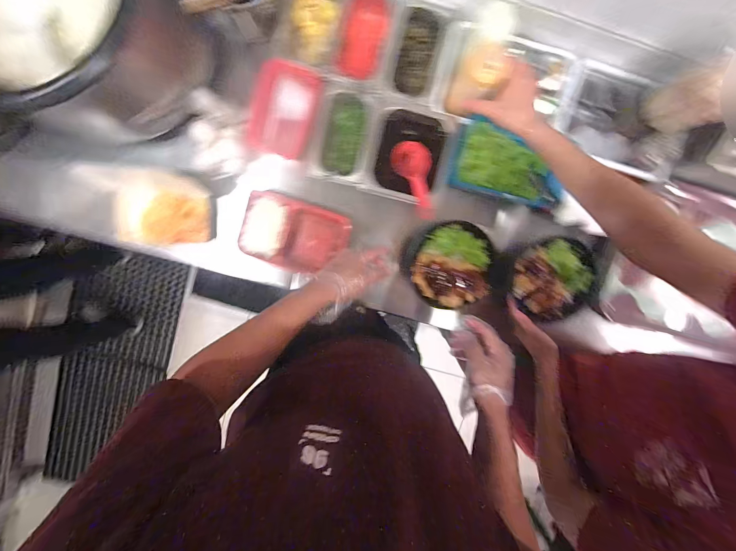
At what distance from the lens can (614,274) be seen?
0.655 metres

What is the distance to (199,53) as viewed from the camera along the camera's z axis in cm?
58.4

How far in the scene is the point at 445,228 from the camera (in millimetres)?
631

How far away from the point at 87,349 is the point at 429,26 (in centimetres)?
197.2

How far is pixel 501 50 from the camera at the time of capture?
0.540m

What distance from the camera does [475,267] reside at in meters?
0.632

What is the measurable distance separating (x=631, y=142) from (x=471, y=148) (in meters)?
0.324

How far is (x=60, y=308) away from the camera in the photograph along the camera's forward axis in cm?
143.3

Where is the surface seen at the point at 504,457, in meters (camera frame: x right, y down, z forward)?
(0.195, 0.261, 0.445)

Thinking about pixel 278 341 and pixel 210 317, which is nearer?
pixel 278 341

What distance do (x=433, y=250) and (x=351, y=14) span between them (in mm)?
459

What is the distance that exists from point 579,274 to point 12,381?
7.584ft

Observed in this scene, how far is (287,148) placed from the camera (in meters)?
0.613

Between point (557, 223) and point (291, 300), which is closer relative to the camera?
point (291, 300)

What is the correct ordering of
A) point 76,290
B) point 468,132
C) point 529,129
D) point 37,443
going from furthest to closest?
point 37,443
point 76,290
point 468,132
point 529,129

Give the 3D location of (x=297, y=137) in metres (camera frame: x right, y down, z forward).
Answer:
(-0.137, -0.267, 0.601)

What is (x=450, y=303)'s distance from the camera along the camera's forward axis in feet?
2.122

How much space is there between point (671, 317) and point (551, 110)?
57.4 centimetres

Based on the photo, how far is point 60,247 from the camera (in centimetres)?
134.6

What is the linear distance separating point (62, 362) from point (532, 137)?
2157mm

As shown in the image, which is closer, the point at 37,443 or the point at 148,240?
the point at 148,240

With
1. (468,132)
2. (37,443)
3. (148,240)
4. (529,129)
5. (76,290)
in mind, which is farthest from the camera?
(37,443)

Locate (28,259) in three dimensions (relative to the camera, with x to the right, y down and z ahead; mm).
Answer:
(-1391, -64, 1270)
